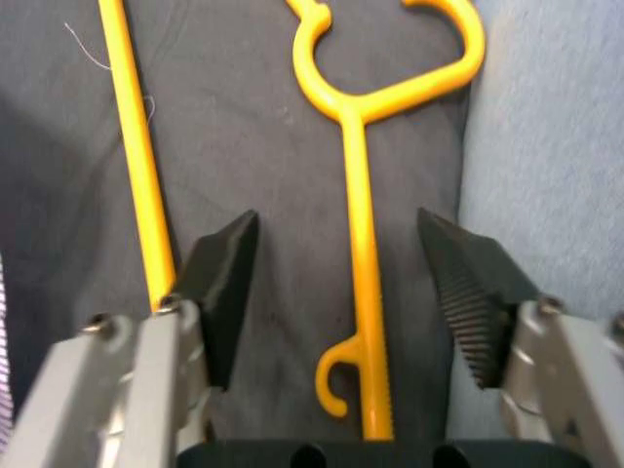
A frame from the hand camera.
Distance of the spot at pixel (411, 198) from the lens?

Roughly 0.159 m.

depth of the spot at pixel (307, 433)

Roughly 0.145 m.

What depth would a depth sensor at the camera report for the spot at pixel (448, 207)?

Roughly 0.160 m.

